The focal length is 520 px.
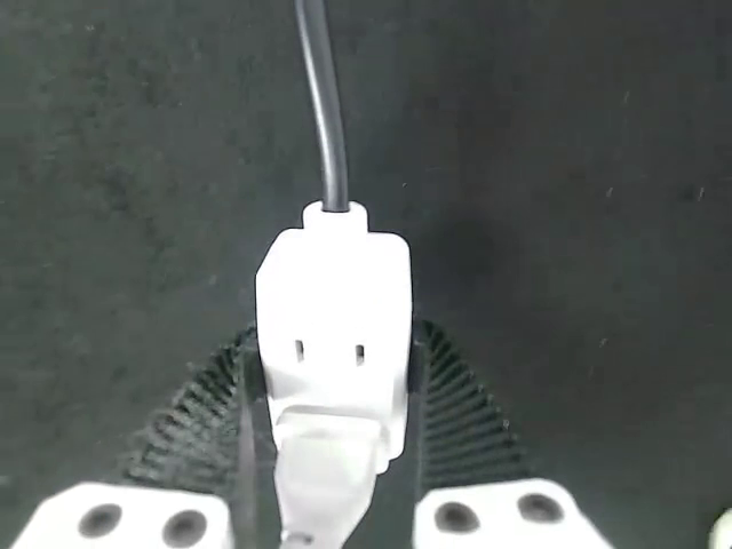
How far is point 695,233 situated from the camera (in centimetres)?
14.4

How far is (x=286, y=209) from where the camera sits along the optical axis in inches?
5.61

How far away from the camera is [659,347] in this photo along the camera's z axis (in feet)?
0.51

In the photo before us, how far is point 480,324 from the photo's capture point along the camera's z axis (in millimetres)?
154

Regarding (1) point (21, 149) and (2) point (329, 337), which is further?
(1) point (21, 149)

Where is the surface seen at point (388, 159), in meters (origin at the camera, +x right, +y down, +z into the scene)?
(0.008, -0.029, 0.139)

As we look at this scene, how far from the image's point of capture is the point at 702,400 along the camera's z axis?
16.2cm

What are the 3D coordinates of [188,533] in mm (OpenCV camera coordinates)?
(-25, 38, 75)

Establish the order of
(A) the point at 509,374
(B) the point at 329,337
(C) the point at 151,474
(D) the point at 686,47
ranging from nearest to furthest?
(C) the point at 151,474 → (B) the point at 329,337 → (D) the point at 686,47 → (A) the point at 509,374

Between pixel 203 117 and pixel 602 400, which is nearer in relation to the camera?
pixel 203 117

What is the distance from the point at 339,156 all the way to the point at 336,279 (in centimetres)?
2.6

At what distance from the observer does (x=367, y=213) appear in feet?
0.47

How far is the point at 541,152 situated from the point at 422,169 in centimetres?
3.1

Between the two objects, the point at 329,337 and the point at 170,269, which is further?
the point at 170,269

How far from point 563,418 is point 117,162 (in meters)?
0.15

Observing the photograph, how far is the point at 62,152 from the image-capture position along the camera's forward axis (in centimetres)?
13.7

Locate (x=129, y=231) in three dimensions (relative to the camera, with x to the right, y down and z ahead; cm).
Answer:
(-6.4, -1.0, 14.4)

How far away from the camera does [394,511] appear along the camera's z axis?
0.585 feet

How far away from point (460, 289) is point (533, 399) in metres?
0.04

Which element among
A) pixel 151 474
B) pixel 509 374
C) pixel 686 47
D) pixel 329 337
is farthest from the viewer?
pixel 509 374

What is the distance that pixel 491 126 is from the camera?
0.14 metres

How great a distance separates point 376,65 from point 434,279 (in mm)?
60

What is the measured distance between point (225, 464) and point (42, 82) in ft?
0.35
